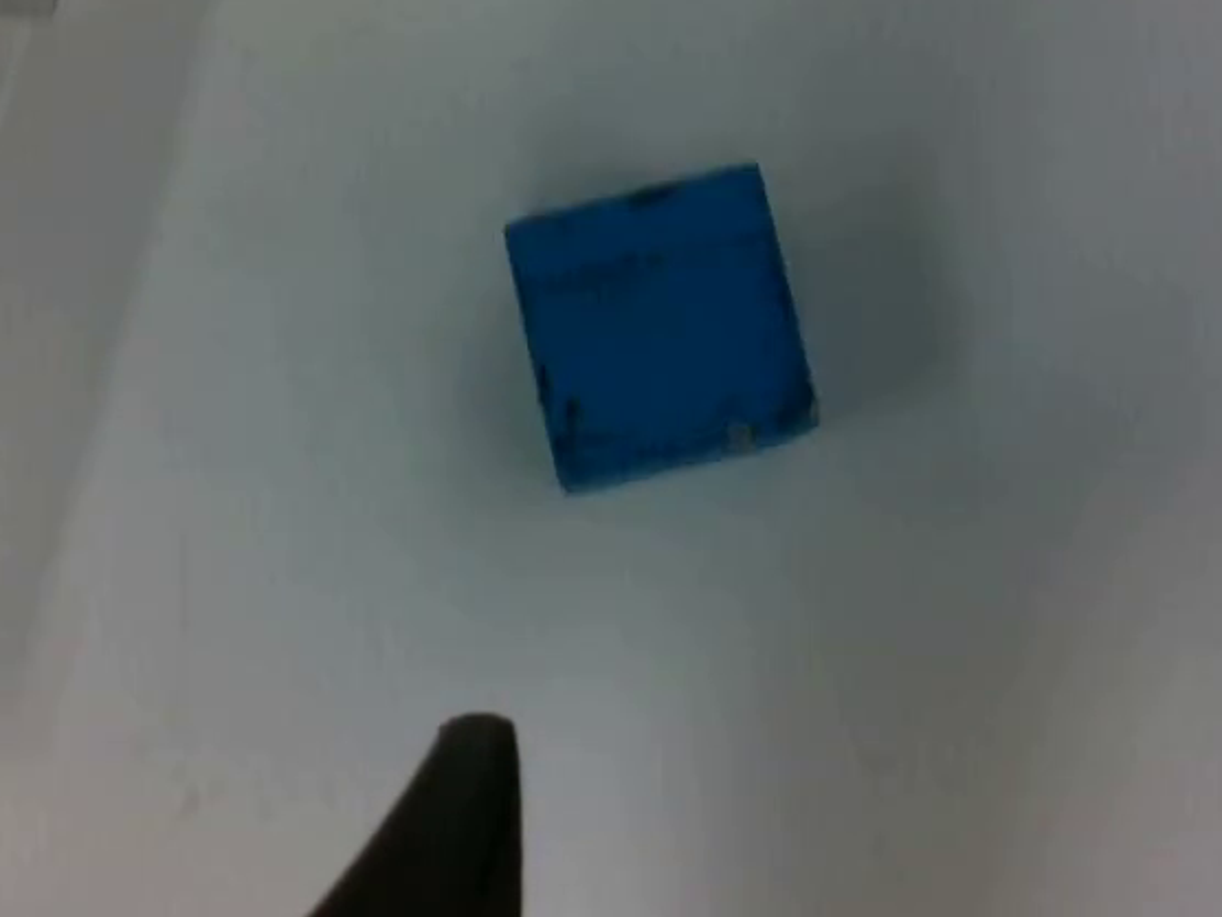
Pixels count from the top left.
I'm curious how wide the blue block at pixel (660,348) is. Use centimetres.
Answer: about 5.0 cm
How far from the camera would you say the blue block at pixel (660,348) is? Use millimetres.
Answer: about 250 mm
